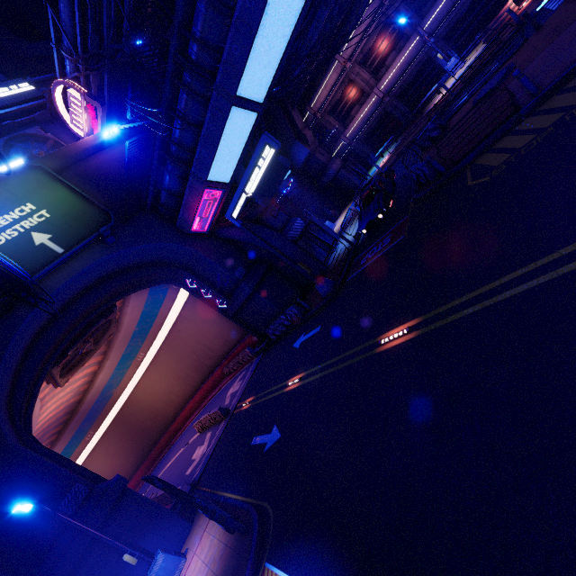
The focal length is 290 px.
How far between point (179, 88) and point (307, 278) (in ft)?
44.3

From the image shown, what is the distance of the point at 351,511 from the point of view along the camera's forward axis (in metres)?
6.11

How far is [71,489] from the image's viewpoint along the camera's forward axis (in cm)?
1183

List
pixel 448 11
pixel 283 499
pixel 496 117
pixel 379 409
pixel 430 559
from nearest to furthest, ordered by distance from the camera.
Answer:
1. pixel 430 559
2. pixel 379 409
3. pixel 283 499
4. pixel 496 117
5. pixel 448 11

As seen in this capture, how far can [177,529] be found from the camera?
1245 centimetres

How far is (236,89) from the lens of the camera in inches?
489

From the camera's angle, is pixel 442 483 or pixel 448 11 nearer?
pixel 442 483

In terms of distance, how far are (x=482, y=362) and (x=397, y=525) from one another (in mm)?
3348

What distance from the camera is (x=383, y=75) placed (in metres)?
26.7

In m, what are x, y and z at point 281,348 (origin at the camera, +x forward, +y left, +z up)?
(18.95, 0.44, -4.00)

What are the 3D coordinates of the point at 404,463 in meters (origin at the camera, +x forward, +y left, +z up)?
(5.71, -2.31, -3.49)

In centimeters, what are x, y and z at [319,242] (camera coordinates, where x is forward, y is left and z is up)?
(2234, -241, 353)

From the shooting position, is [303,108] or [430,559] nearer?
[430,559]

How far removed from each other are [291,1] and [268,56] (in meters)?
1.86

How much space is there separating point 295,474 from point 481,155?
13.2m

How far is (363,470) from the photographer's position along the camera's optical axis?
6527mm

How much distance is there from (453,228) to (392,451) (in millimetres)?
7252

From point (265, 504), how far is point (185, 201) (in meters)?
16.2

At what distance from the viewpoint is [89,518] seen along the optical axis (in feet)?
36.8

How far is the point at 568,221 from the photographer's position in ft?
19.2

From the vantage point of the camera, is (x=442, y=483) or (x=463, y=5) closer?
(x=442, y=483)

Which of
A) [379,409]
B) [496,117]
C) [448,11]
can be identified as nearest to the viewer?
[379,409]

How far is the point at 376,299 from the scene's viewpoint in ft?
37.0
